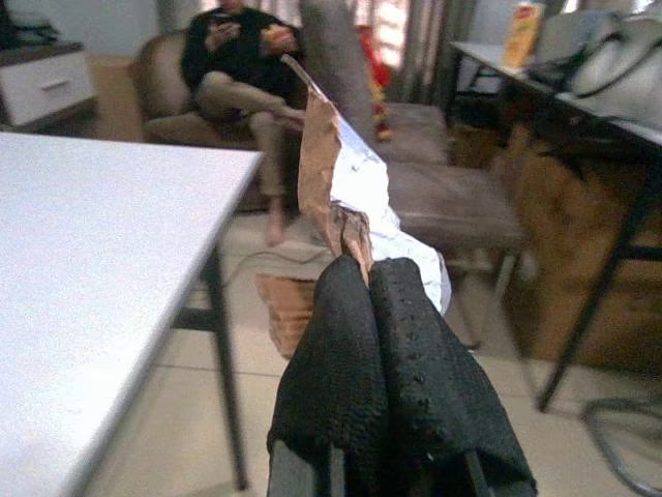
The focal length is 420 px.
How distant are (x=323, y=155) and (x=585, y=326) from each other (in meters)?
0.93

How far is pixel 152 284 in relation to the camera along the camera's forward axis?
1.092 feet

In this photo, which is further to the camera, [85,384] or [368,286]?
[85,384]

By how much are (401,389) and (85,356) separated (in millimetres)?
276

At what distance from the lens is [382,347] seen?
2.63 inches

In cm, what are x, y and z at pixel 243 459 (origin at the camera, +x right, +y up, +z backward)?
(-17.9, -40.2, -79.9)

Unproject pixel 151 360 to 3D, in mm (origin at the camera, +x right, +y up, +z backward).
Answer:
(-124, -75, -280)

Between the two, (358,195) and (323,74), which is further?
(323,74)

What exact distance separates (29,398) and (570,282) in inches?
42.14

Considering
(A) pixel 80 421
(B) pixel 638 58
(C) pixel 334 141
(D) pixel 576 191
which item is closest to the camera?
(C) pixel 334 141

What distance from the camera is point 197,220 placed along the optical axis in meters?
0.42

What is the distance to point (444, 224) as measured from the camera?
0.99 metres

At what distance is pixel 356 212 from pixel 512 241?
3.077 feet

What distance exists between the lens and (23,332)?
0.28 metres

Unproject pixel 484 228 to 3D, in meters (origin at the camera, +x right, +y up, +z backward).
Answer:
(0.345, 0.049, -0.978)

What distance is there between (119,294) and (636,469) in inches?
45.59

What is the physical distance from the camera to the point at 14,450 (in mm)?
217

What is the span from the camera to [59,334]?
11.14 inches

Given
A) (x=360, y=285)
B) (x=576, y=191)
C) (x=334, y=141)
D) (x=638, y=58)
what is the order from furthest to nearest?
(x=576, y=191)
(x=638, y=58)
(x=334, y=141)
(x=360, y=285)

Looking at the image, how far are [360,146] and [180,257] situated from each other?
0.27 m

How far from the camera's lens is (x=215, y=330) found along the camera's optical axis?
61.9 centimetres

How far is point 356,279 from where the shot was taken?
8.5 centimetres

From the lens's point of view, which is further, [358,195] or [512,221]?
[512,221]
